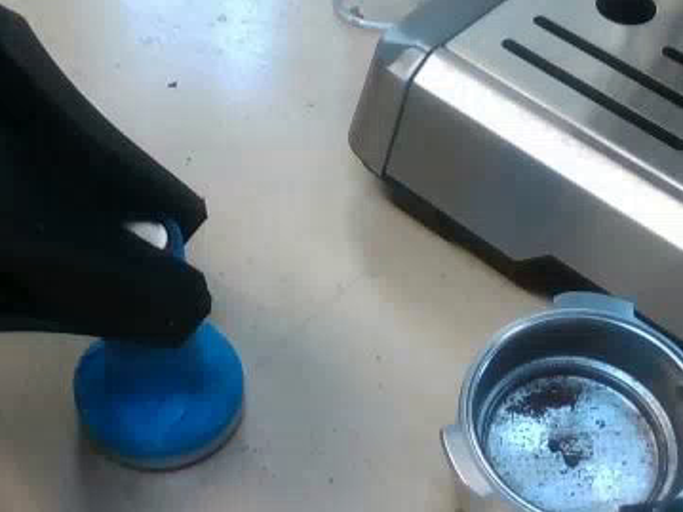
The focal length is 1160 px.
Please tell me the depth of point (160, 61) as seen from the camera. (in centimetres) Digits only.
45.0
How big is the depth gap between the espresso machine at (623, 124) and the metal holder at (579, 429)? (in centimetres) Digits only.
5.5
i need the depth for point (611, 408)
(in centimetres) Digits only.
29.9
